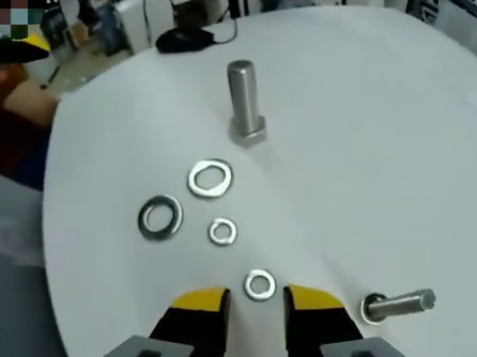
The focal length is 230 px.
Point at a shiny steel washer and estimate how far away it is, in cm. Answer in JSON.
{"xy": [219, 189], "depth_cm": 16.4}
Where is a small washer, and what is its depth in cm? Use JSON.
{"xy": [257, 274], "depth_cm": 13.0}
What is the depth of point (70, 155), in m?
0.21
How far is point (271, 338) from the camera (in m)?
0.11
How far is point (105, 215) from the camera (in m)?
0.16
